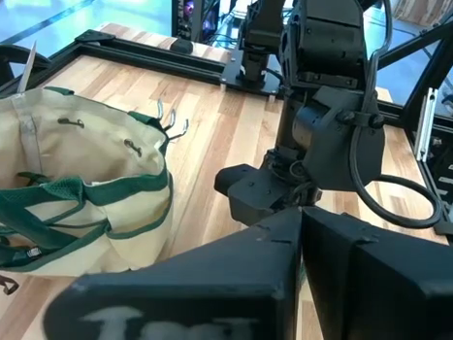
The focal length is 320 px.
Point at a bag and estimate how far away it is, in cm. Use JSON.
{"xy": [67, 188], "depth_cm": 25.5}
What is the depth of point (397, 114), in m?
0.722
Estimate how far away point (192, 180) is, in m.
0.467
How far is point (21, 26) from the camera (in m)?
2.315
